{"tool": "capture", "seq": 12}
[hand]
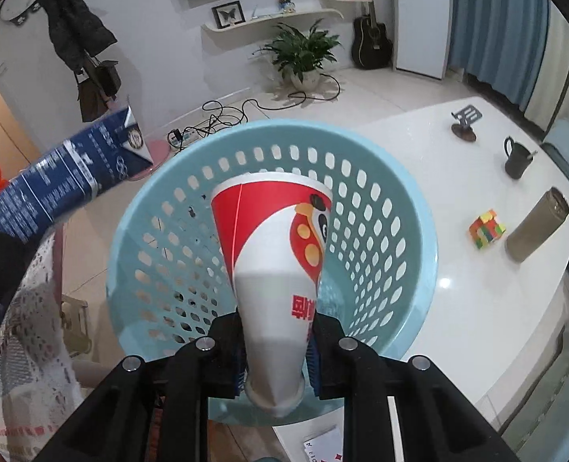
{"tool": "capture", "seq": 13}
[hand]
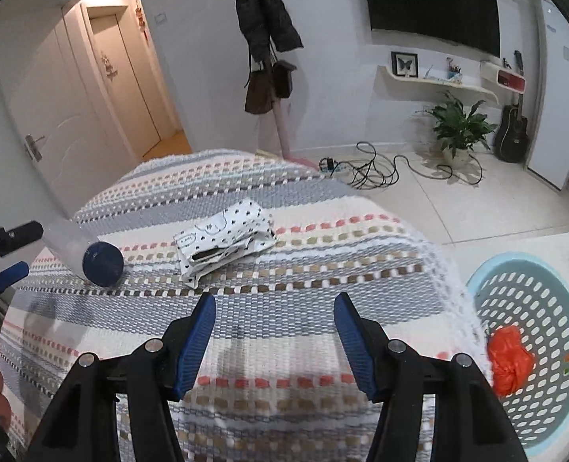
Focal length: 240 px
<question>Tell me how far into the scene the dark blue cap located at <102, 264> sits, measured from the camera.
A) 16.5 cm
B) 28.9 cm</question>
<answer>A</answer>
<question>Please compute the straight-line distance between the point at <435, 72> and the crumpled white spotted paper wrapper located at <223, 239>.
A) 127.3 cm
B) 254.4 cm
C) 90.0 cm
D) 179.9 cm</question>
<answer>D</answer>
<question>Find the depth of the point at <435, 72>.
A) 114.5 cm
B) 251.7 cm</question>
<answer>A</answer>
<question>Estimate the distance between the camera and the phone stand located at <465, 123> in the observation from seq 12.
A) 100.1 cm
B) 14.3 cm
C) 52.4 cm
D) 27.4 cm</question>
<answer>C</answer>
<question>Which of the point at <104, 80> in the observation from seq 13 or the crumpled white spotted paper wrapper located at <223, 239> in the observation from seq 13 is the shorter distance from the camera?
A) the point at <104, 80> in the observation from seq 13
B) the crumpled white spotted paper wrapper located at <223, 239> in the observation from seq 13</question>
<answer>B</answer>
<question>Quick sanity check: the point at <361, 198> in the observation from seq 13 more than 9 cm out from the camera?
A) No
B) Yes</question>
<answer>B</answer>
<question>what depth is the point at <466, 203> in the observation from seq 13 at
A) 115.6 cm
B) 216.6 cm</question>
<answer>A</answer>
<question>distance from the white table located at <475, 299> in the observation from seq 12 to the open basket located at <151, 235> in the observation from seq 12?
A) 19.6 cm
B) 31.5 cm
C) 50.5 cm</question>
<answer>C</answer>
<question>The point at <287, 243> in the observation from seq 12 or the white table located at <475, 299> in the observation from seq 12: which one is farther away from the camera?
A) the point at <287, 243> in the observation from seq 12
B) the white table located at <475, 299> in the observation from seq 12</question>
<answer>B</answer>
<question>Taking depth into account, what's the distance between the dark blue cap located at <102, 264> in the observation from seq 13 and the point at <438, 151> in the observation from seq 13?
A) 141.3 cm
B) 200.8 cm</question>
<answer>B</answer>
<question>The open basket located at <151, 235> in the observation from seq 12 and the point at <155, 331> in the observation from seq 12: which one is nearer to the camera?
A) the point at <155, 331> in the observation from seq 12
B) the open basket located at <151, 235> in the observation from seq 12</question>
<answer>A</answer>
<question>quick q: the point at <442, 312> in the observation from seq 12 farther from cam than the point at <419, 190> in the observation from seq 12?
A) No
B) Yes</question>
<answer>B</answer>
